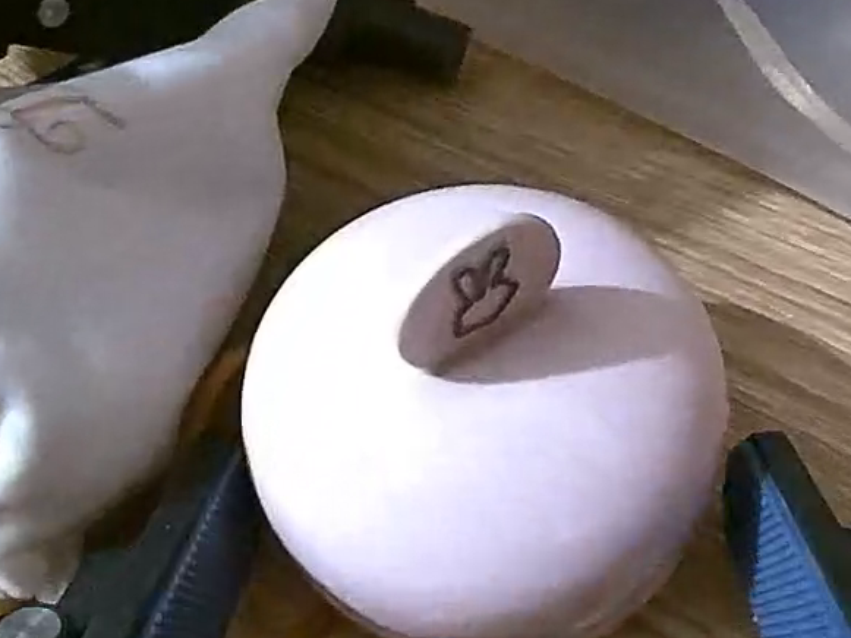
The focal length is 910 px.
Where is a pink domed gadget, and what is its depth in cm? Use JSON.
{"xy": [482, 388], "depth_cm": 9.4}
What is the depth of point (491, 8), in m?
0.180
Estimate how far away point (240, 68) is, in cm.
12.2
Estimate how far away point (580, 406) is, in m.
0.095
